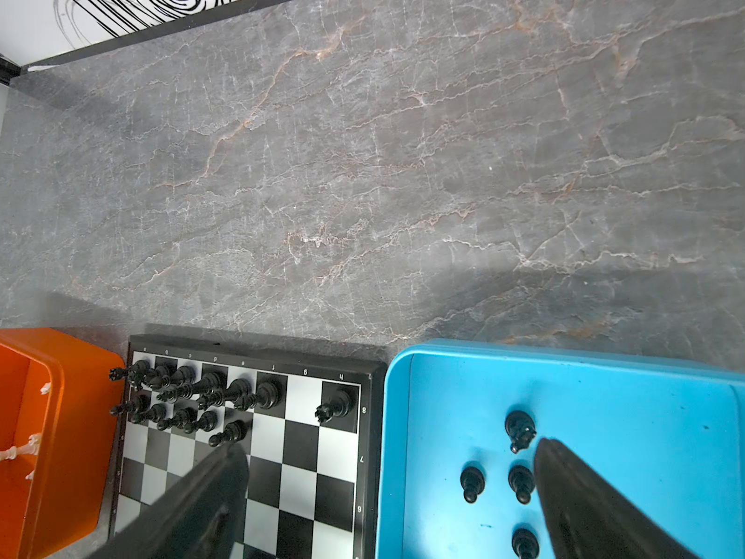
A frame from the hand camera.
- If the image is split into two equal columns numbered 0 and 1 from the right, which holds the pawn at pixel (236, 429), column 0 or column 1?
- Column 1.
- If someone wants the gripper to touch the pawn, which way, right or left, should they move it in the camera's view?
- Left.
